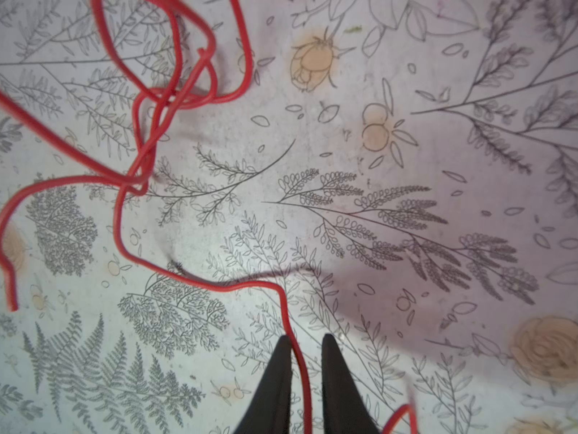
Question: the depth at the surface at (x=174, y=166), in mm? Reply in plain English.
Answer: Measured from the camera, the surface at (x=174, y=166) is 129 mm away.

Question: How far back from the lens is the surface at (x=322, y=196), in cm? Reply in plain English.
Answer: In camera coordinates, the surface at (x=322, y=196) has a depth of 10.7 cm.

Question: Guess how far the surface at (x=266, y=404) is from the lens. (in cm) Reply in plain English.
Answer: Seen from the camera, the surface at (x=266, y=404) lies at a depth of 6.4 cm.

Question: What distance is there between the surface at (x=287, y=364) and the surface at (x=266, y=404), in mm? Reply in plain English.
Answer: The Euclidean distance from the surface at (x=287, y=364) to the surface at (x=266, y=404) measures 16 mm.

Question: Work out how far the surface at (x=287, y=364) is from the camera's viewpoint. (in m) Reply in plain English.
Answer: Seen from the camera, the surface at (x=287, y=364) lies at a depth of 0.079 m.

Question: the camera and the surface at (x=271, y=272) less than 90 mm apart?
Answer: Nope

